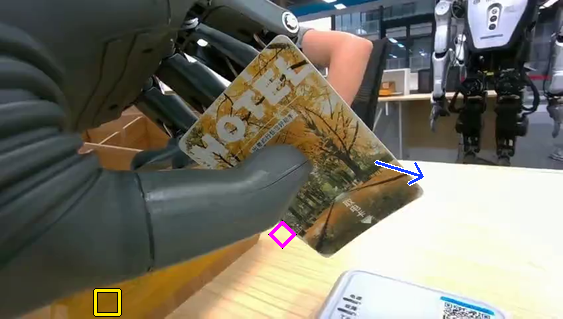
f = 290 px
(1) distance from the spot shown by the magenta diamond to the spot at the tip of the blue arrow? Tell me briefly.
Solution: 27.0 centimetres or so.
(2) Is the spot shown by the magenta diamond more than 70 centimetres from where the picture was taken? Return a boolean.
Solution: False
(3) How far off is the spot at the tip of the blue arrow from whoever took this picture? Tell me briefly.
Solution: The depth is 44.6 centimetres.
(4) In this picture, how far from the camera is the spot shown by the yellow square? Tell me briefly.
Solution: The camera is 16.0 centimetres from the spot shown by the yellow square.
